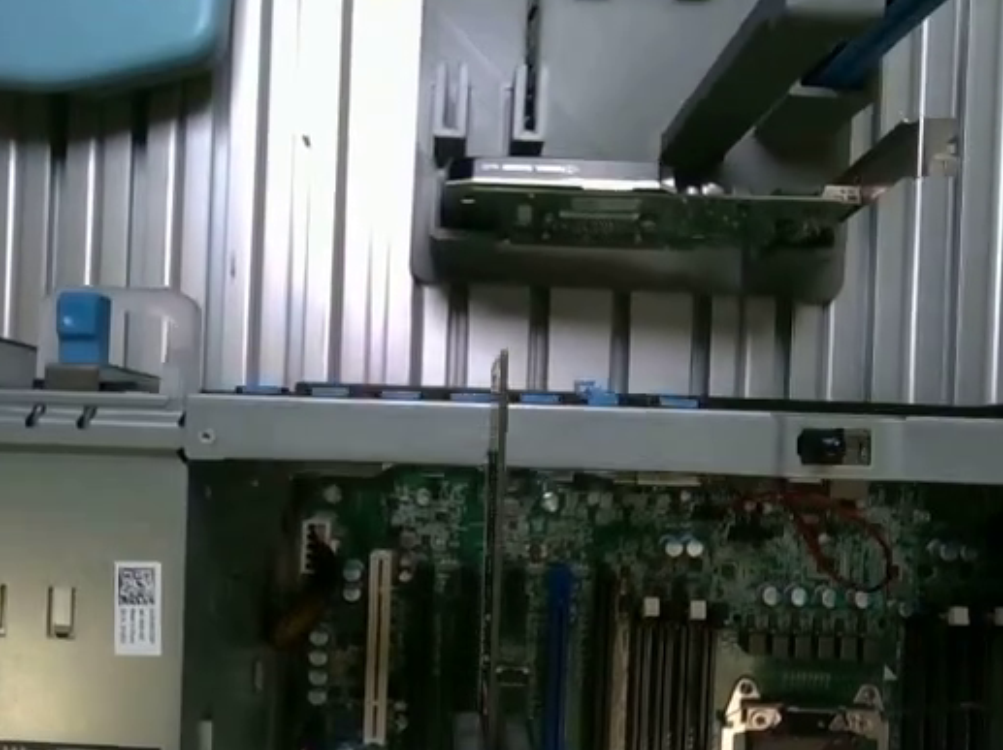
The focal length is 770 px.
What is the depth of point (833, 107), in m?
0.335
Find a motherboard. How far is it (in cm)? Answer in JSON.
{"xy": [703, 638], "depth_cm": 34.9}
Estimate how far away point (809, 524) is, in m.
0.351
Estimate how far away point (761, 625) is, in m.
0.352
